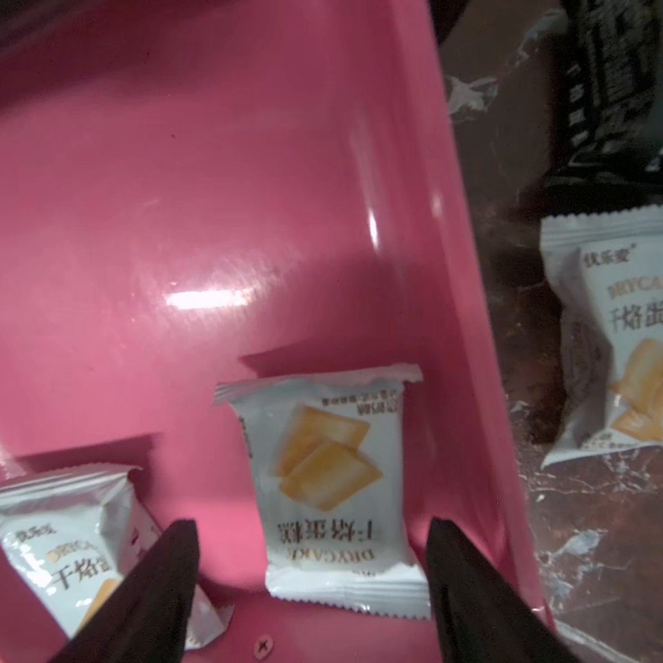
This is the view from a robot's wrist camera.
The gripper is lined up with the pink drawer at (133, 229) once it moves 5 cm to the left and 6 cm up.
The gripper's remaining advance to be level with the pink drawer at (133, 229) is 4 cm.
